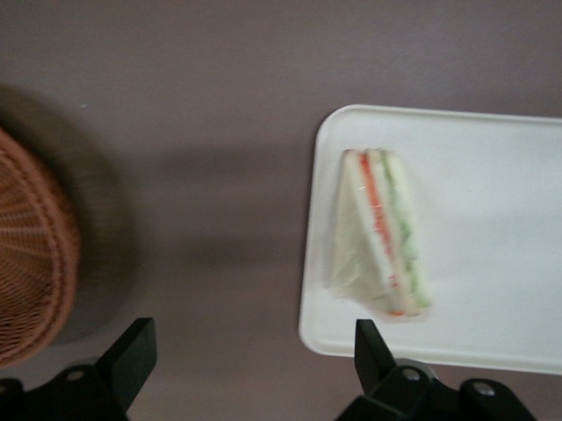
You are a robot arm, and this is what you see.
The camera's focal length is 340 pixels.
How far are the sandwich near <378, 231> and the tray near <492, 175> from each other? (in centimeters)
Around 11.8 cm

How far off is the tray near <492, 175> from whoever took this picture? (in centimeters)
Around 32.0 cm

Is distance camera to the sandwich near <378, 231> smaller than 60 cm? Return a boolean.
True

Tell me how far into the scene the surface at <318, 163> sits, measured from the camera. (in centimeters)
Around 32.5 cm

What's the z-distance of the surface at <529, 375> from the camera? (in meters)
Around 0.384 m

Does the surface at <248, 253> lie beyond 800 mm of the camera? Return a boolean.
False

